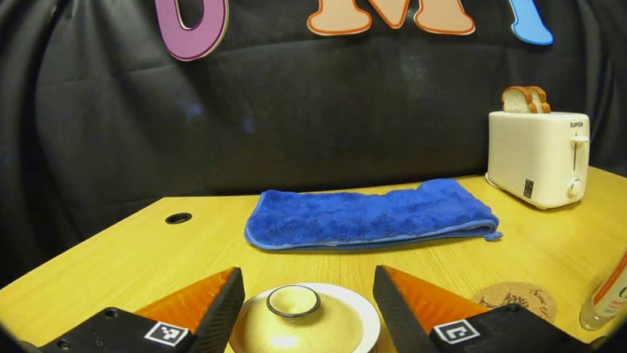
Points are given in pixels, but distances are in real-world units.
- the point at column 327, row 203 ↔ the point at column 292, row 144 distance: 16.6 centimeters.
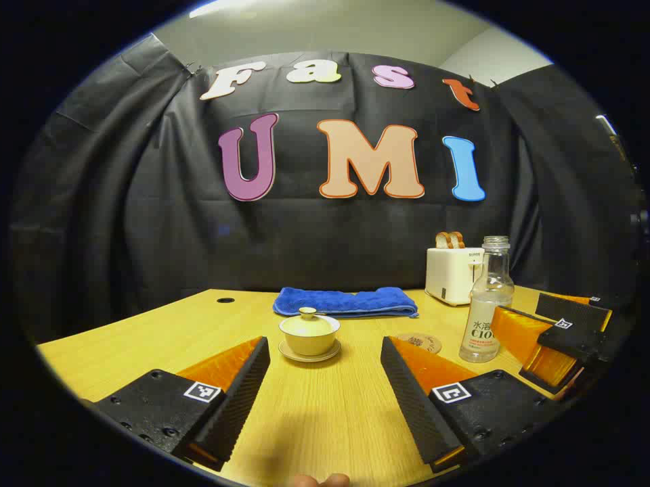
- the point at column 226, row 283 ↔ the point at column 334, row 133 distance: 65.7 centimeters.
